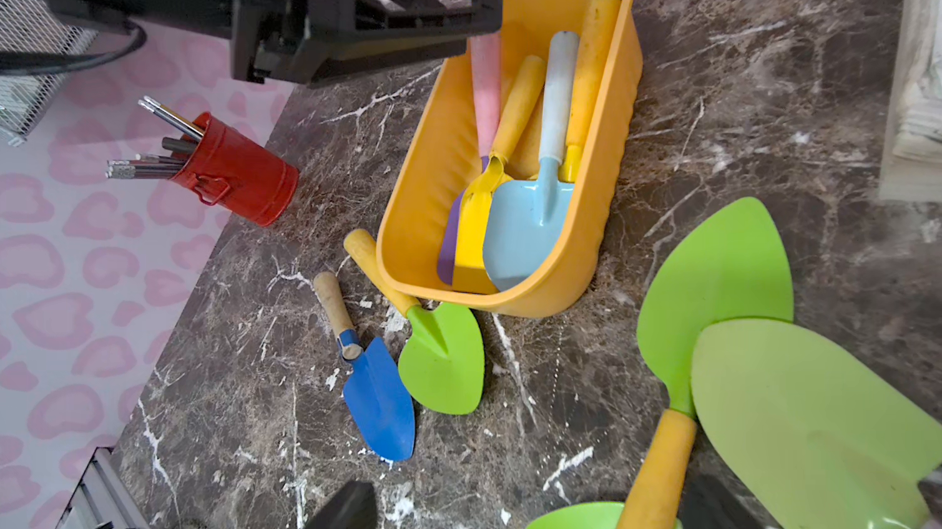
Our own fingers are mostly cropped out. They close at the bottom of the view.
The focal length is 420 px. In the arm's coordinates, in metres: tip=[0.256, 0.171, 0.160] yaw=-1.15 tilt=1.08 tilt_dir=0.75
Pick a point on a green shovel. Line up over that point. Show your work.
Green shovel: at (640, 526)
Going straight down, the gripper lands at: (663, 517)
Error right in the picture ~ -0.010 m
Error up in the picture ~ -0.003 m
Picture right, in the arm's axes = (cos(yaw), sin(yaw)) = (cos(-1.15), sin(-1.15)) = (0.408, -0.913)
Picture up, in the arm's axes = (-sin(yaw), cos(yaw)) = (0.913, 0.408)
Move = error right * picture right + error up * picture up = -0.010 * (0.408, -0.913) + (-0.003) * (0.913, 0.408) = (-0.007, 0.008) m
Target = tip + move = (0.256, 0.171) + (-0.007, 0.008) = (0.249, 0.179) m
Length of the move = sqrt((-0.007)**2 + 0.008**2) = 0.011 m
Already lined up (within 0.02 m)? 0.011 < 0.02, so yes
